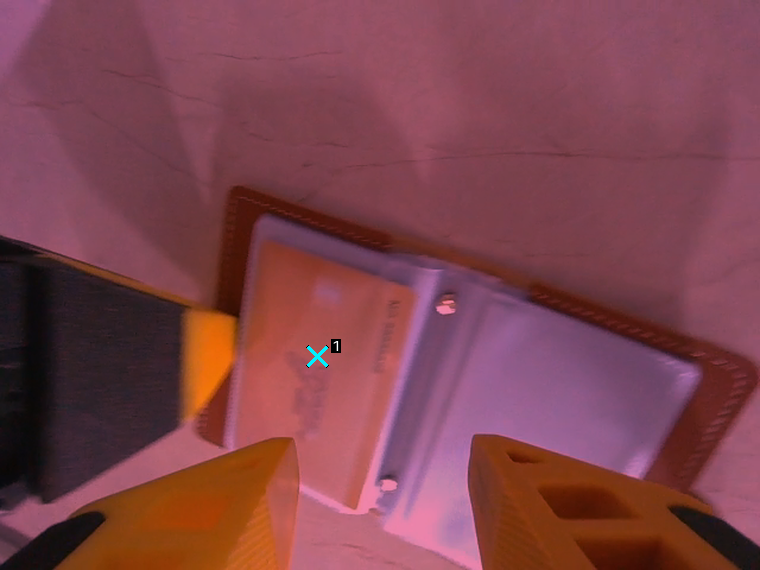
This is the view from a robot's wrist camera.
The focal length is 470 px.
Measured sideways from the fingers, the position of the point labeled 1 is 0.020 m to the left.
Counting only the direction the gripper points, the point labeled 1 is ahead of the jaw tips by 0.058 m.
